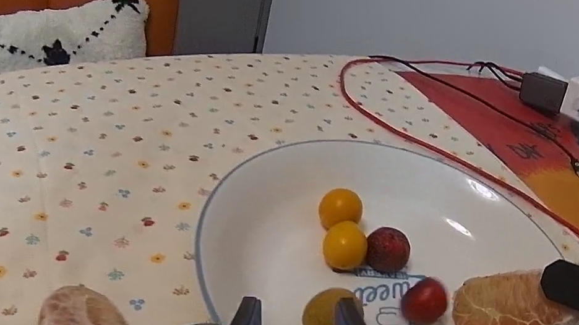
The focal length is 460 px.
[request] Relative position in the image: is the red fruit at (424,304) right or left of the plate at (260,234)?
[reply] right
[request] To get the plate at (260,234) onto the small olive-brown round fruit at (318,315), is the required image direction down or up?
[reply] down
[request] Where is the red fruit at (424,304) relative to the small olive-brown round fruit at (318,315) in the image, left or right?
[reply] right
